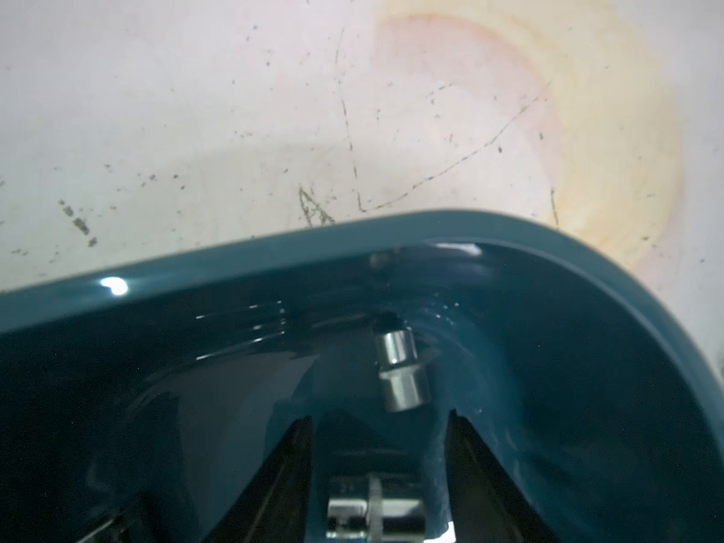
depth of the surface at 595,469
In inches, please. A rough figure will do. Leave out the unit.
3

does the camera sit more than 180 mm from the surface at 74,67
Nope

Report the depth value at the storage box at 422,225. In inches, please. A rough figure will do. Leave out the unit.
2

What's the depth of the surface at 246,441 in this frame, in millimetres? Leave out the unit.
106

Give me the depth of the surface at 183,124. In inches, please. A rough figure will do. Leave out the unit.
5

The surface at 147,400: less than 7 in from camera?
Yep

